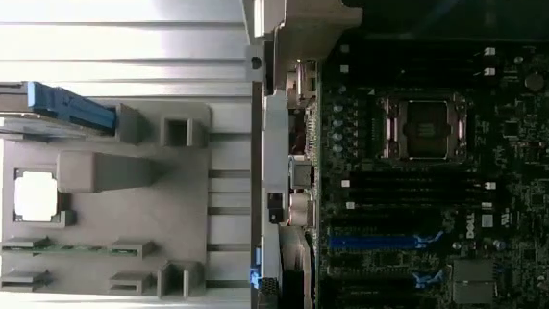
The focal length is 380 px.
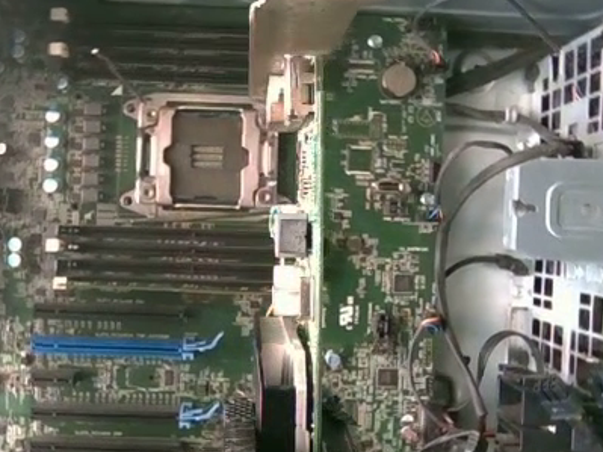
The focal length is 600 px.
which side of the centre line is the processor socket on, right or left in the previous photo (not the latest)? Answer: right
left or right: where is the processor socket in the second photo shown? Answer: left
